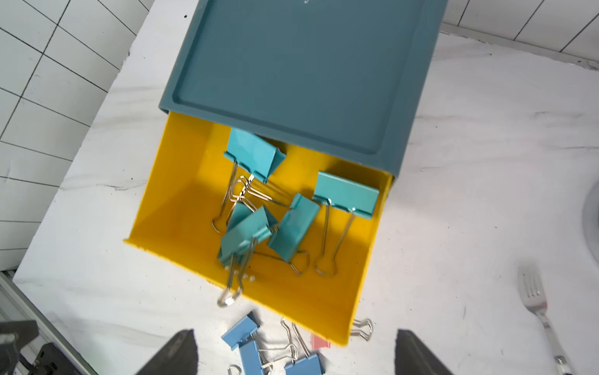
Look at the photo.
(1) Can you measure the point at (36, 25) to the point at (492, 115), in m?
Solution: 0.729 metres
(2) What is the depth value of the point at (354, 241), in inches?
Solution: 8.9 inches
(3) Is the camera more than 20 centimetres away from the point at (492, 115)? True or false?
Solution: True
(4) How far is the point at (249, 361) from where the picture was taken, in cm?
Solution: 35.1 centimetres
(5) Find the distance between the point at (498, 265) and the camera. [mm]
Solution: 321 millimetres
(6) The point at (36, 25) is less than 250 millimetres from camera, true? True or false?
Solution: False
